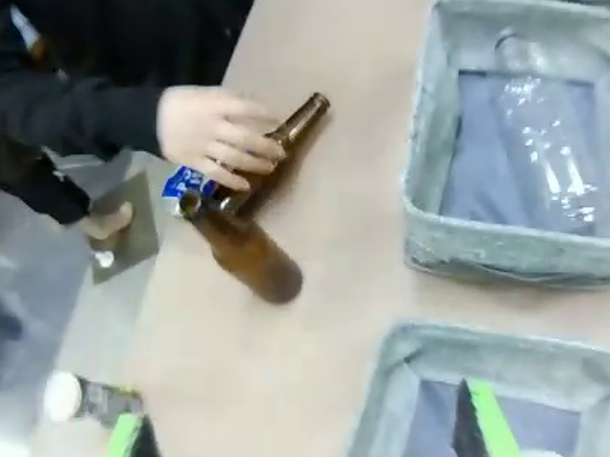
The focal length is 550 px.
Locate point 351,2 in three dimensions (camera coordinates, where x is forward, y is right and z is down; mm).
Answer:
(749, 70, -328)

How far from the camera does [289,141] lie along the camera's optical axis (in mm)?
635

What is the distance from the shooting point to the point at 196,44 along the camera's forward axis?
79.5 centimetres

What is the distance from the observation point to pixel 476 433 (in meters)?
0.120

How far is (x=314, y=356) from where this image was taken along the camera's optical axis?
54.3 cm

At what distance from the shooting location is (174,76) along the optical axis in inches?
31.89

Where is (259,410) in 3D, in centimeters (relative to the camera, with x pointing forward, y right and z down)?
(53.5, -4.5, 18.5)

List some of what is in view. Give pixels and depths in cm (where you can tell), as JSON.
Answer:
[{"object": "blue can", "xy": [188, 185]}, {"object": "silver-topped can", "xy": [93, 397], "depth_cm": 51.2}]

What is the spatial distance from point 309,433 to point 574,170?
0.379m

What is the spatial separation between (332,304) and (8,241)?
212.5cm

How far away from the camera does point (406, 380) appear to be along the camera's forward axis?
48.9 cm

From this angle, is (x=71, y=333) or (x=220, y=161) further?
(x=71, y=333)

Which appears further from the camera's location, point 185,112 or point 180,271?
point 180,271

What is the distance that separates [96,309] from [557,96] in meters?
1.701

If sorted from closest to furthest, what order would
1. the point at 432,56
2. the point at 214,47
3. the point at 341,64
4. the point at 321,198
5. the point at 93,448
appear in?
the point at 432,56
the point at 321,198
the point at 341,64
the point at 214,47
the point at 93,448

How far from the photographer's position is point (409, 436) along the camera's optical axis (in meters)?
0.470

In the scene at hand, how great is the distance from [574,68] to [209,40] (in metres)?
0.524

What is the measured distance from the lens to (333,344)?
21.33 inches
